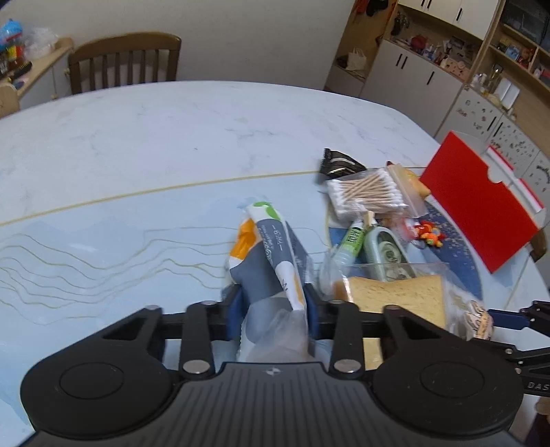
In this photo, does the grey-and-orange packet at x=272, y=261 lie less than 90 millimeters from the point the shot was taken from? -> nope
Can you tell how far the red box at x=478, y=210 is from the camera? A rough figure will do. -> The red box at x=478, y=210 is at a depth of 29 centimeters.
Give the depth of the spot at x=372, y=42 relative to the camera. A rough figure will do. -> The spot at x=372, y=42 lies at roughly 216 centimeters from the camera.
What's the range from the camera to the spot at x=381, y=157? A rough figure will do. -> Seen from the camera, the spot at x=381, y=157 lies at a depth of 40 centimeters.
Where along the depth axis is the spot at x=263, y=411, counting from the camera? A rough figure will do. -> In camera coordinates, the spot at x=263, y=411 has a depth of 4 centimeters.
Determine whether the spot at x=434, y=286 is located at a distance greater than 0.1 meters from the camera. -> yep
